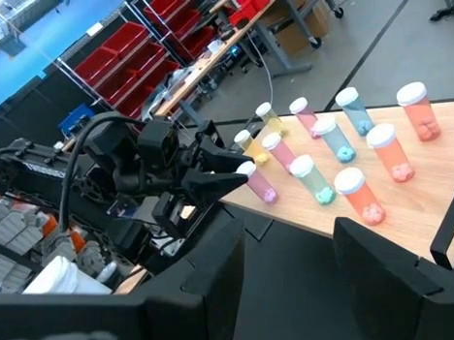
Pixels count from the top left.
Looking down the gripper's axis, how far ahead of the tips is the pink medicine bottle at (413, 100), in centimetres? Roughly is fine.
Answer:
21cm.
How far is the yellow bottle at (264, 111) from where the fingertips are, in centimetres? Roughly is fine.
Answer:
42cm.
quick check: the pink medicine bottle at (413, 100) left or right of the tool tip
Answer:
Right.
